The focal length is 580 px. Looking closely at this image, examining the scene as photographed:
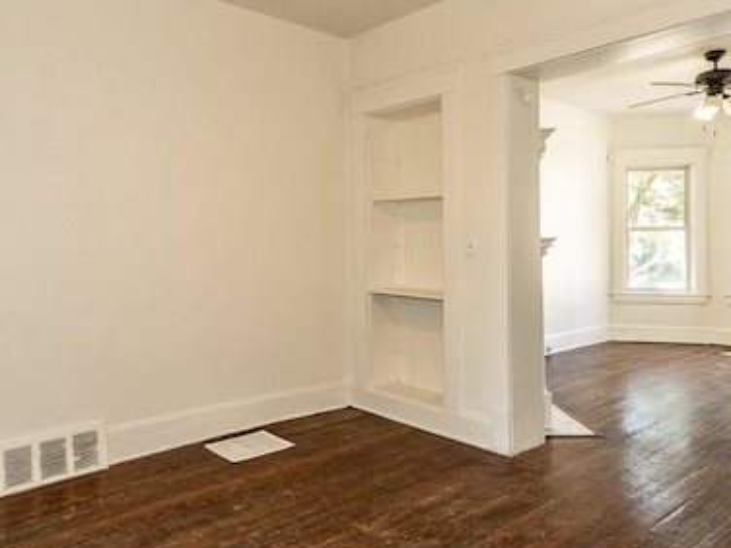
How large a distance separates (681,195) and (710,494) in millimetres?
5099

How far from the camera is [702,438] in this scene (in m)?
3.60

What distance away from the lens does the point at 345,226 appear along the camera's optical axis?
442 centimetres

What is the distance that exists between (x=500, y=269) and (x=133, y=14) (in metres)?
2.62

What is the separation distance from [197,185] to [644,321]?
574cm

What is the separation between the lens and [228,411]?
381 centimetres

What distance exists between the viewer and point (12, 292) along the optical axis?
300cm

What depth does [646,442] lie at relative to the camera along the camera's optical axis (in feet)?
11.7

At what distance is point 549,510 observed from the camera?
270 cm

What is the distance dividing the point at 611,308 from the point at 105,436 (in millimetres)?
5964

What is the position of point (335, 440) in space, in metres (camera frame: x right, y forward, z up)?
(-0.19, 3.71, -1.04)

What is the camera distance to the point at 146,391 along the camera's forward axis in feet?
11.4

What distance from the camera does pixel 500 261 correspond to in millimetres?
3370

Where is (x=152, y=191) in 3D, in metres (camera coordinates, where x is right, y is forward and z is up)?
(-1.27, 3.44, 0.50)

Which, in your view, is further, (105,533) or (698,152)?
(698,152)

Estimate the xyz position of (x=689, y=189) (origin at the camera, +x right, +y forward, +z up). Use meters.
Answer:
(3.93, 6.87, 1.03)

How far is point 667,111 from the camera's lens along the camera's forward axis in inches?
268

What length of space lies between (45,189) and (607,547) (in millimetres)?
3178

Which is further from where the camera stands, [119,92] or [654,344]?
[654,344]

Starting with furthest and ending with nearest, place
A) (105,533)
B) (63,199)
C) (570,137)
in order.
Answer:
(570,137) > (63,199) > (105,533)

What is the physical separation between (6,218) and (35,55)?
0.88 m

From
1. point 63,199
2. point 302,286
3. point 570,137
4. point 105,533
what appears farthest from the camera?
point 570,137
